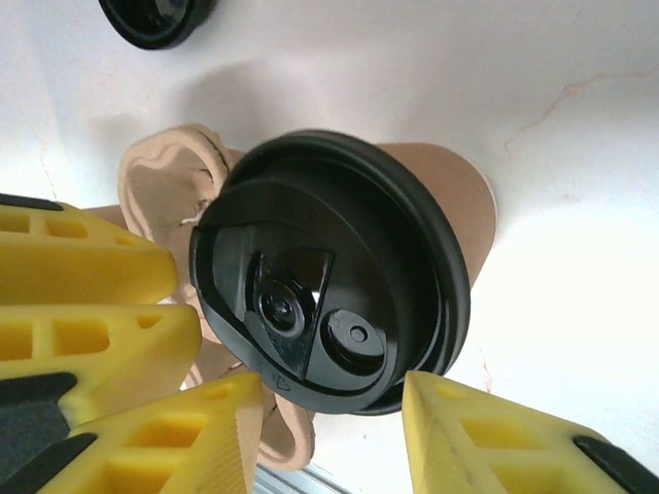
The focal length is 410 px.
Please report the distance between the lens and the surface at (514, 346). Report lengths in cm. approximately 19 cm
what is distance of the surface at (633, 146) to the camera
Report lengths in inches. approximately 5 in
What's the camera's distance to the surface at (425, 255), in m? approximately 0.10 m
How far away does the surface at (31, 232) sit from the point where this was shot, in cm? approximately 11 cm
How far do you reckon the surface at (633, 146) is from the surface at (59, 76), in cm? approximately 43 cm
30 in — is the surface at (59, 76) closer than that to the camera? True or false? true
